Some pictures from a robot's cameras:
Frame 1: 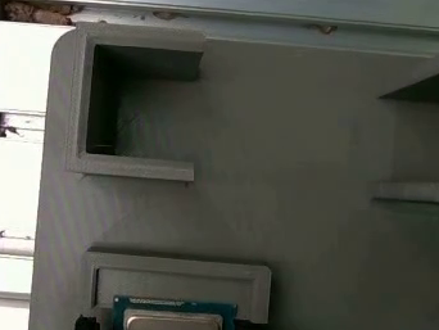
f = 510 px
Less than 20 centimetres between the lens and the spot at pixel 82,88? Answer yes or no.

yes

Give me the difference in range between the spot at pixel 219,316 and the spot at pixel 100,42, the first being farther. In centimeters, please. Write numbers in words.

three centimetres

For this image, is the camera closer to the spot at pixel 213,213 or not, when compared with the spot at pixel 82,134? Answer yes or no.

no

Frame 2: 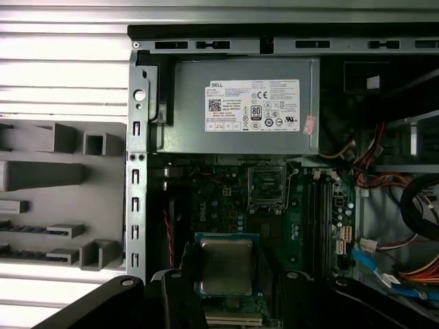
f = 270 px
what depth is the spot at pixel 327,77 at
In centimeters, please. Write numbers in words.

twenty-five centimetres

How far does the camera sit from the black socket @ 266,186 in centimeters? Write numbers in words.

thirty-six centimetres

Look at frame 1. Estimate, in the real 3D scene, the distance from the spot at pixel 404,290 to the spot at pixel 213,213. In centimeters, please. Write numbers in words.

seven centimetres

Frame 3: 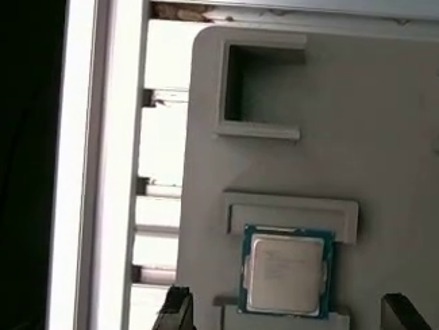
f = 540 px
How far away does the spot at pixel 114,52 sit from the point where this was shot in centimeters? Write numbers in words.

twenty-five centimetres

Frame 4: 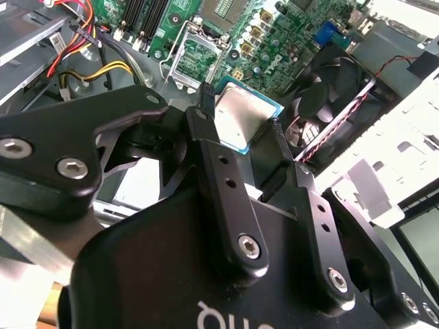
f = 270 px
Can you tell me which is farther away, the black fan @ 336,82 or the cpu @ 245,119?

the black fan

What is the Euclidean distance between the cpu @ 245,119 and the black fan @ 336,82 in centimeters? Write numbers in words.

thirteen centimetres

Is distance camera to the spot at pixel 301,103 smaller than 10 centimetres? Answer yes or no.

no

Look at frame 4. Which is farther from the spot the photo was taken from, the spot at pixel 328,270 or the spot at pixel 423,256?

the spot at pixel 423,256

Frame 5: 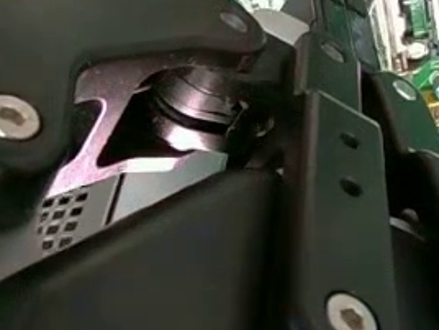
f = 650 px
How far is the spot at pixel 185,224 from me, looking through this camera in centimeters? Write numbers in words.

eight centimetres

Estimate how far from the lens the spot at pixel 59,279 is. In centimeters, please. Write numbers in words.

seven centimetres

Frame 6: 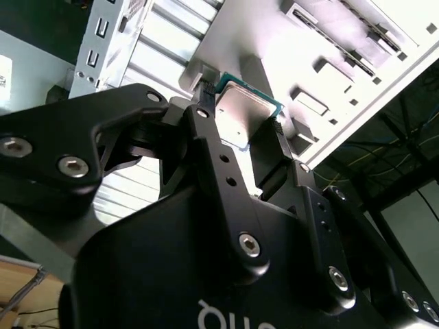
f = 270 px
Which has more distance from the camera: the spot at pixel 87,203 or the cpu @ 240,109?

the cpu @ 240,109

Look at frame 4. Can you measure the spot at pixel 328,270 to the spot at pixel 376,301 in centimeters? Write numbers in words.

three centimetres

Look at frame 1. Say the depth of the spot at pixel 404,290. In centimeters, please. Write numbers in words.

seventeen centimetres

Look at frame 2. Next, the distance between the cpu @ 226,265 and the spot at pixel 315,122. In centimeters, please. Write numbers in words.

fourteen centimetres

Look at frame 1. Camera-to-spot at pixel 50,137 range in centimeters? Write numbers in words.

sixteen centimetres

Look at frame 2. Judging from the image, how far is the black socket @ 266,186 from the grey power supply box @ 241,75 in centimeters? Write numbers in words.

eighteen centimetres

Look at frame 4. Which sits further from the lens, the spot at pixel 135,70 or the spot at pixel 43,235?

the spot at pixel 135,70

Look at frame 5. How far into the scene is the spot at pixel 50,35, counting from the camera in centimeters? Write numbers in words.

nine centimetres

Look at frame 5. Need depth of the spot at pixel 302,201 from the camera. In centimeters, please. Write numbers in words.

eight centimetres

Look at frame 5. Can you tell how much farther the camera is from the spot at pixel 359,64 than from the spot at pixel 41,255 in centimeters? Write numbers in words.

six centimetres

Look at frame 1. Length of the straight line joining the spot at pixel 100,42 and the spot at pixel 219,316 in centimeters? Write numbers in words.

nine centimetres

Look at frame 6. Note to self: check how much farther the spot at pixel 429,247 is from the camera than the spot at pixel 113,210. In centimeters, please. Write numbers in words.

sixty-four centimetres

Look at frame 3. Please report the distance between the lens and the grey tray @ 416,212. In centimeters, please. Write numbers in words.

twenty-three centimetres

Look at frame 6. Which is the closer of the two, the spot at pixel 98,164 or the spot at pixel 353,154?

the spot at pixel 98,164

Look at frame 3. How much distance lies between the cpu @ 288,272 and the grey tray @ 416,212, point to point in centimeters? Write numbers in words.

six centimetres

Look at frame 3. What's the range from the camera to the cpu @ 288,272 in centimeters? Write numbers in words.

twenty-two centimetres

